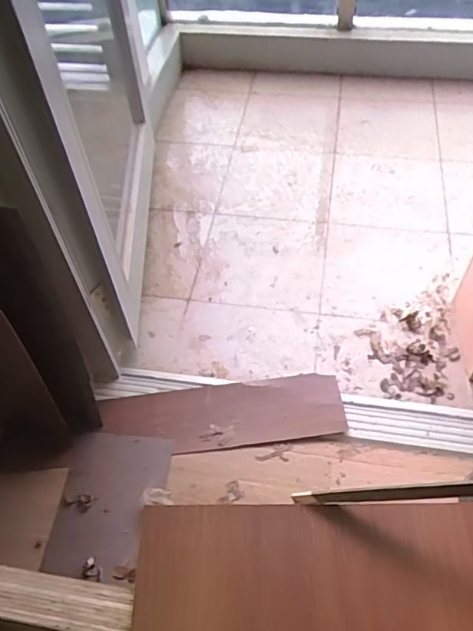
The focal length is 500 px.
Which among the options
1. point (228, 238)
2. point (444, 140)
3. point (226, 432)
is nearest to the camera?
point (226, 432)

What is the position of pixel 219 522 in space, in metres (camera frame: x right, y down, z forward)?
(-0.013, 0.168, 0.408)

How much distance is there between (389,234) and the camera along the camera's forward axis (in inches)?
48.96

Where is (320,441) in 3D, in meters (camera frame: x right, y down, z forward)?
(0.147, 0.220, 0.876)

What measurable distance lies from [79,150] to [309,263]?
643mm

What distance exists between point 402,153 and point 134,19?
2.848 feet

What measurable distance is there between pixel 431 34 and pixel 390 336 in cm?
106.2

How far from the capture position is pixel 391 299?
1125mm

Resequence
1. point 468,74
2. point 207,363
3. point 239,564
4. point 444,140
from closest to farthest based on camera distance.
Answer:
point 239,564 → point 207,363 → point 444,140 → point 468,74

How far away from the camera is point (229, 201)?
1.337 metres

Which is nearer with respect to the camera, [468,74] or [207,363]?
[207,363]

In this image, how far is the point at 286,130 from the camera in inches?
60.18

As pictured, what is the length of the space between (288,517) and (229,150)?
4.065 ft

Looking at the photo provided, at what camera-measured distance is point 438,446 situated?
2.830 ft

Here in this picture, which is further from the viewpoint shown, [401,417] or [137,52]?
[137,52]

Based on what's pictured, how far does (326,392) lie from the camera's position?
3.017 ft

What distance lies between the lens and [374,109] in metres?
1.543

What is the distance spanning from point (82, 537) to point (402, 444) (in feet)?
1.803

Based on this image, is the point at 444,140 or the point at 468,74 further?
the point at 468,74

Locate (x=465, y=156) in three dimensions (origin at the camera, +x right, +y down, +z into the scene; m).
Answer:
(0.650, -0.452, 1.423)

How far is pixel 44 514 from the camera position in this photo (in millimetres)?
825

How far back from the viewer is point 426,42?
1.555 meters

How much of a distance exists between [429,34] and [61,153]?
1.364 meters
